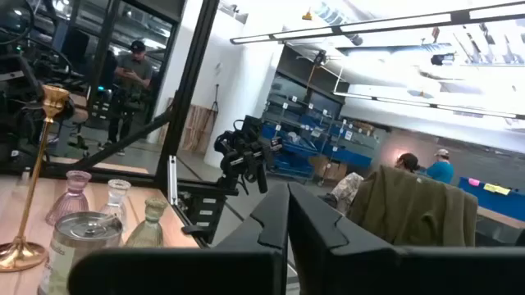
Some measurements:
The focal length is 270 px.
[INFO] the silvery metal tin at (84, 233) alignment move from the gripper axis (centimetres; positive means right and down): (-23.4, 15.5)
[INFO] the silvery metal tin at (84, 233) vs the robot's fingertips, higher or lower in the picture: lower
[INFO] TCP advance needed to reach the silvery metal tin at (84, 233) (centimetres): 17.4
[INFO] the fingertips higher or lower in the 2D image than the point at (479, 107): lower
